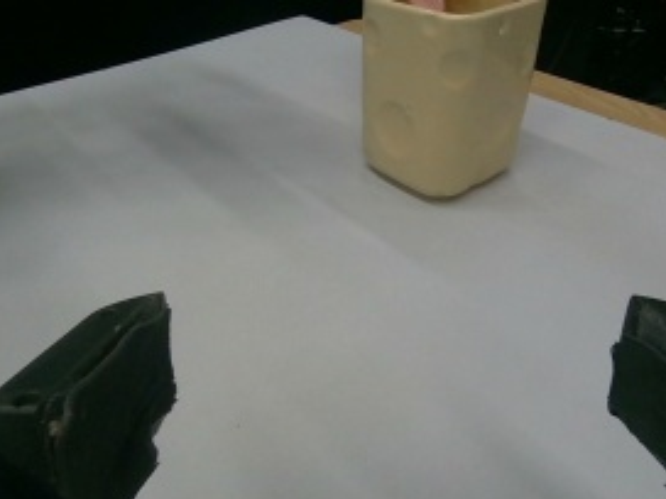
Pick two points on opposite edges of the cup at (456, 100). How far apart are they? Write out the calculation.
Real span: about 9.5 cm
Edges: (363, 100), (525, 100)
Apparent span = 525 - 363 = 162 px
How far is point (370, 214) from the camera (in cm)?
32.6
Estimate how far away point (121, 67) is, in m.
0.526
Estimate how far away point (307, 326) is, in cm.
25.7
